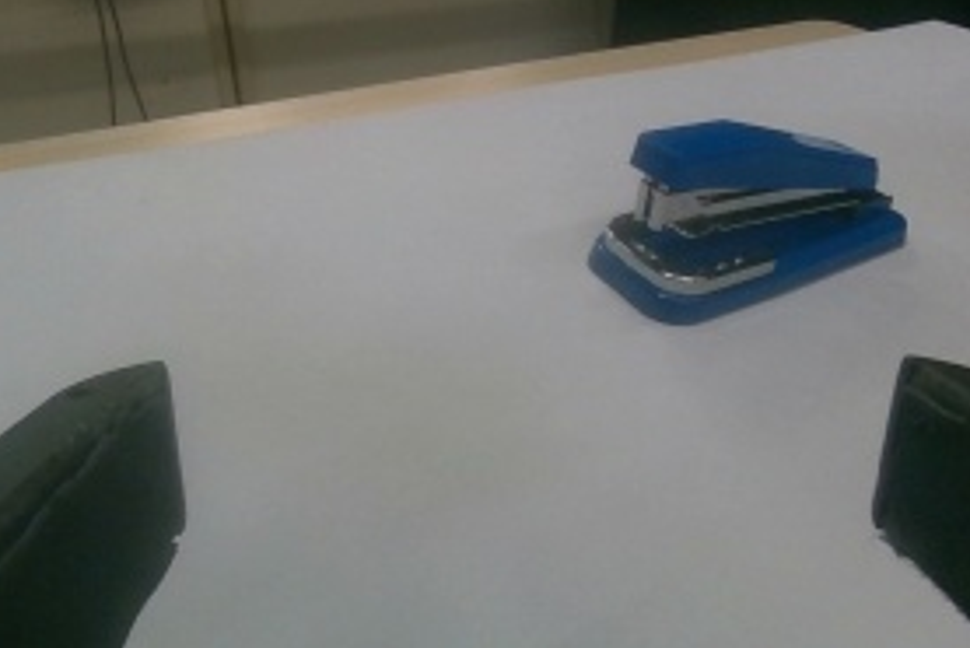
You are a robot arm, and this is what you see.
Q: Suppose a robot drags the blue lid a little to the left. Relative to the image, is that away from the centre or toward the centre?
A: toward the centre
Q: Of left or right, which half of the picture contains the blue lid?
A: right
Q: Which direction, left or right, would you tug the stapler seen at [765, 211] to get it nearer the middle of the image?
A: left
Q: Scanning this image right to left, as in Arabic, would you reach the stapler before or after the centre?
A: before
